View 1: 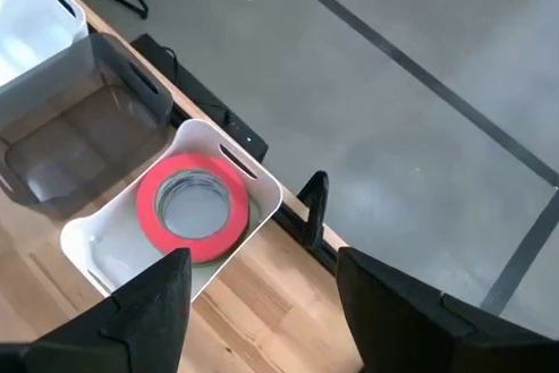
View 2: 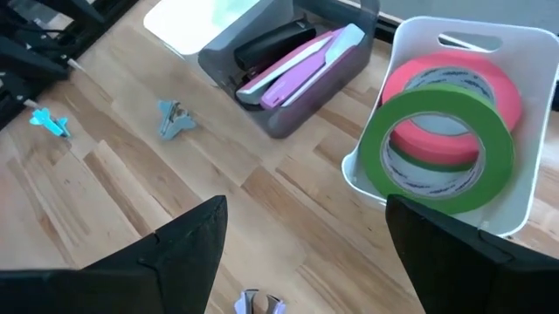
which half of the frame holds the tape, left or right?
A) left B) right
B
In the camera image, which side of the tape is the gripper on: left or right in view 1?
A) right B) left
A
